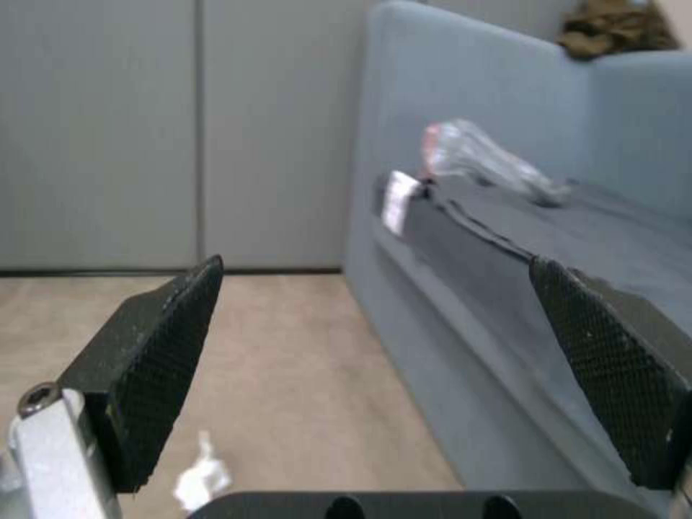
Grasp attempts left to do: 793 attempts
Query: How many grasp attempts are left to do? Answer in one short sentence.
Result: There are 793 grasp attempts left to do.
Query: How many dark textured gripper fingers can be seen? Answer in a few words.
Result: Two gripper fingers.
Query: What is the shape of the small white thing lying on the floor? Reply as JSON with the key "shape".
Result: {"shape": "irregular and crumpled"}
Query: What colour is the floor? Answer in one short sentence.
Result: The floor is beige.
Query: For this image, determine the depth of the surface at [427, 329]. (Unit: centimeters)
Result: 63.8
